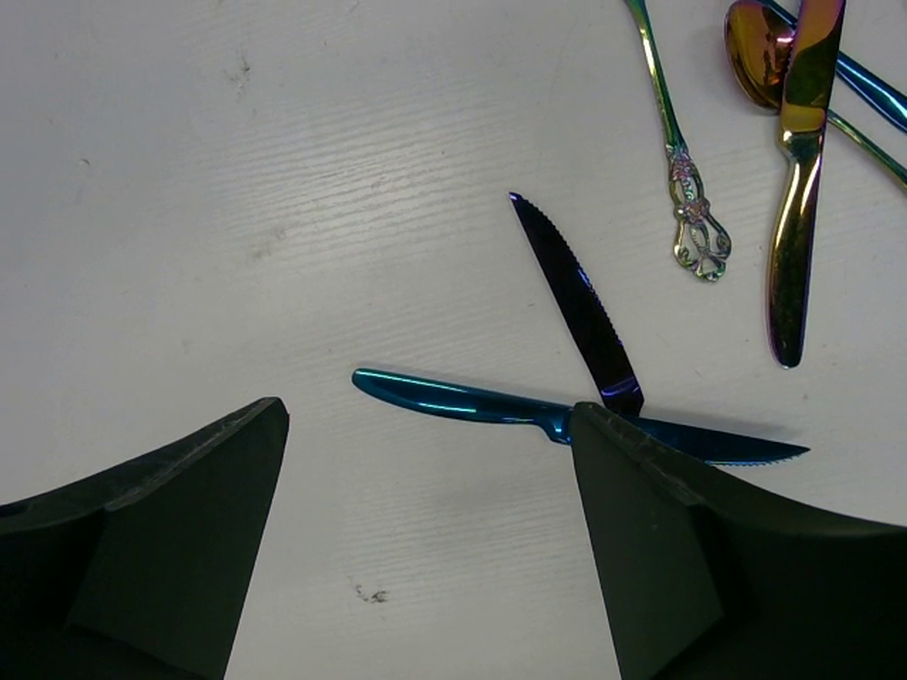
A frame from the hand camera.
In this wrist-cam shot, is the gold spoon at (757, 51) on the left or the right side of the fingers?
right
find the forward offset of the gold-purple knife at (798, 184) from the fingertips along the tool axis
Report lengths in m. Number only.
0.135
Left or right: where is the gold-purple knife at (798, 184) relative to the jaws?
right
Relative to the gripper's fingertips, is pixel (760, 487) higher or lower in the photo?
Lower.
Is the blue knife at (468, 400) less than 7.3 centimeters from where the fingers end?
No.
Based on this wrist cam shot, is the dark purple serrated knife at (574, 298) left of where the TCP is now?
No.
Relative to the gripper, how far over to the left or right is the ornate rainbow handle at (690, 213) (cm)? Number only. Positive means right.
11.8
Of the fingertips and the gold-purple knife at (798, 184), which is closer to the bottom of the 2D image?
The fingertips.
